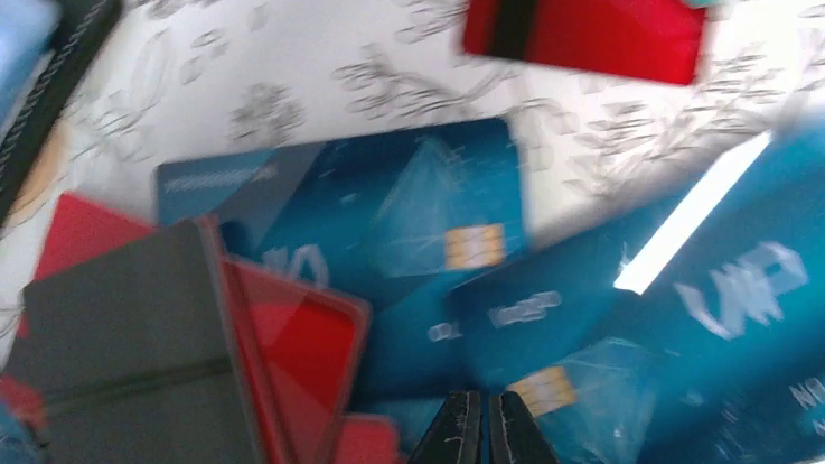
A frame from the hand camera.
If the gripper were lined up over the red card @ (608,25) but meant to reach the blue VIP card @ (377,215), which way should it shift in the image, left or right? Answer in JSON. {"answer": "left"}
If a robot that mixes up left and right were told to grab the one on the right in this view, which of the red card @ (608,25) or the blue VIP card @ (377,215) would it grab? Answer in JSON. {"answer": "the blue VIP card"}
